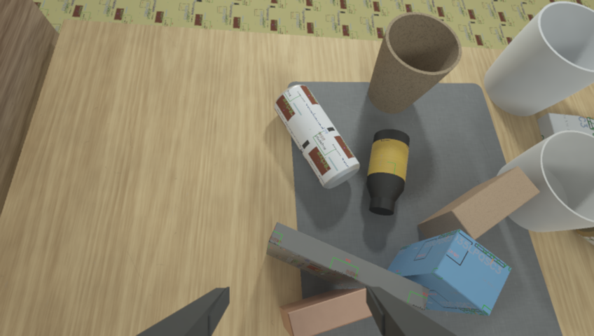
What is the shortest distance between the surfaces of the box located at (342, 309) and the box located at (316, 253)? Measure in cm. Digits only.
0.4
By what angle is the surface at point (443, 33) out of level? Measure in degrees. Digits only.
85
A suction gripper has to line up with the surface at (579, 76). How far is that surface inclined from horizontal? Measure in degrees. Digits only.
89
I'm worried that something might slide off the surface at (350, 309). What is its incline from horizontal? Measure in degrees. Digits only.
0
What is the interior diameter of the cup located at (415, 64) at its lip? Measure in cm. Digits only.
8.7
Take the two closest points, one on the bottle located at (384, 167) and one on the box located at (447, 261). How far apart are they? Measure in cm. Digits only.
3.9
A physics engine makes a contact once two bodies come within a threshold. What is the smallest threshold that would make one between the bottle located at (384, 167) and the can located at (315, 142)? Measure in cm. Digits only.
1.4
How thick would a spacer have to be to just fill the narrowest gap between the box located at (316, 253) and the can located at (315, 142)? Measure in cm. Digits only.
7.9
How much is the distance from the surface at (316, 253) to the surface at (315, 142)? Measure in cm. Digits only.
14.6
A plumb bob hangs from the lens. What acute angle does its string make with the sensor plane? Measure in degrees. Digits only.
68
